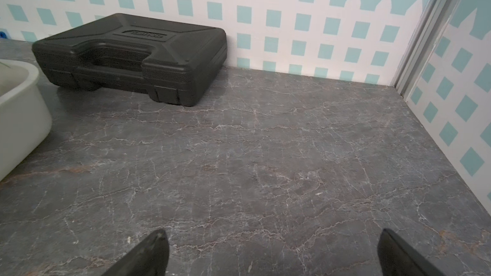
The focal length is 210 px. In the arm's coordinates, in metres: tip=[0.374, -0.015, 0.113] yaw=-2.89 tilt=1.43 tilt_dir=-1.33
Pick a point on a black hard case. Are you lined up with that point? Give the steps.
Black hard case: pixel (132, 55)
Where the gripper would land if lowered vertically: below the picture
Offset right in the picture ≈ -0.217 m
Offset up in the picture ≈ 0.273 m
Picture right, in the arm's axes = (cos(yaw), sin(yaw)) = (cos(-2.89), sin(-2.89)) = (-0.969, -0.249)
Picture up, in the arm's axes = (-sin(yaw), cos(yaw)) = (0.249, -0.969)
Move = offset right · picture right + offset up · picture up = -0.217 · (-0.969, -0.249) + 0.273 · (0.249, -0.969) = (0.278, -0.211) m
New position = tip + move = (0.374, -0.015) + (0.278, -0.211) = (0.652, -0.226) m
Length of the move = √(0.278² + (-0.211)²) = 0.349 m
Lined up (within 0.02 m)? 0.349 ≥ 0.02, so no
